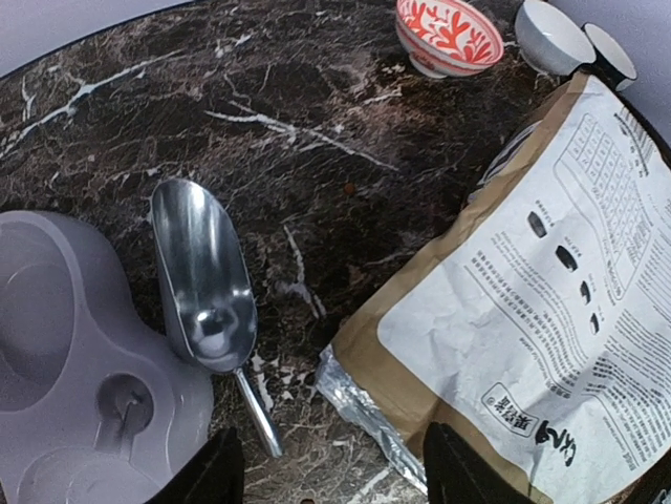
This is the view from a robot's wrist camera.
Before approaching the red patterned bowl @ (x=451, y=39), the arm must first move 5.2 in to the right and 6.6 in up.
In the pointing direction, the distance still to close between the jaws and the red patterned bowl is 13.2 in.
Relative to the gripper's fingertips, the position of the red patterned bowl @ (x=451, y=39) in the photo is higher.
